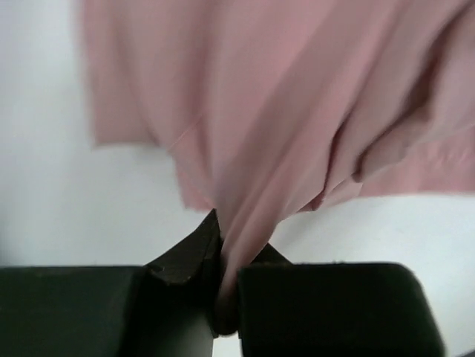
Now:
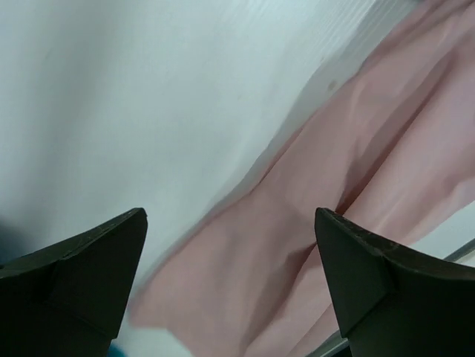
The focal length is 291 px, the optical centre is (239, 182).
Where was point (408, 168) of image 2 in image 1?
out of view
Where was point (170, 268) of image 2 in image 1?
hidden
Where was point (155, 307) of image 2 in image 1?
hidden
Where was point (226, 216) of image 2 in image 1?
hidden
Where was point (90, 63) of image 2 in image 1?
out of view
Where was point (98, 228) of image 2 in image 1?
on the gripper
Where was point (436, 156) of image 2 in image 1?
out of view
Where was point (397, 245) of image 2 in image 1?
on the gripper
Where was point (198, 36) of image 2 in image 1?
out of view
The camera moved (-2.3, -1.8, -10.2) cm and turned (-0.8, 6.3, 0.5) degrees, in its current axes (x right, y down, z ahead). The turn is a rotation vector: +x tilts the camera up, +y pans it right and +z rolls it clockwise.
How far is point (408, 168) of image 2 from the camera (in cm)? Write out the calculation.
Match in image 1: out of view, so can't triangulate
Depth: about 25.6 cm
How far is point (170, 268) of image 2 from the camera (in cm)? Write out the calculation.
Match in image 1: hidden, so can't triangulate
Depth: about 34.8 cm
